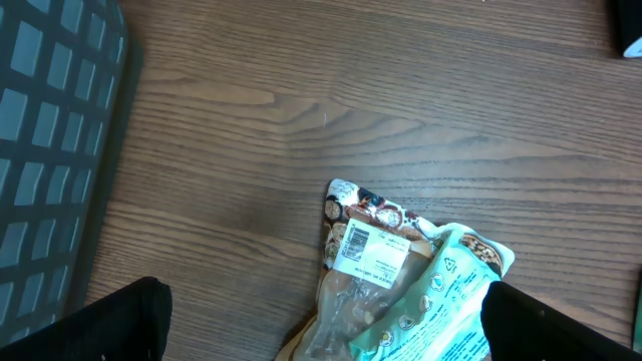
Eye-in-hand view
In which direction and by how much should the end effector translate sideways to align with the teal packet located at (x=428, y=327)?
0.073 m right
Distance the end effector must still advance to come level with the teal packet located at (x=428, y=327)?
around 0.084 m
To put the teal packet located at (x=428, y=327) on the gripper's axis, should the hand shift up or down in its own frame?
down
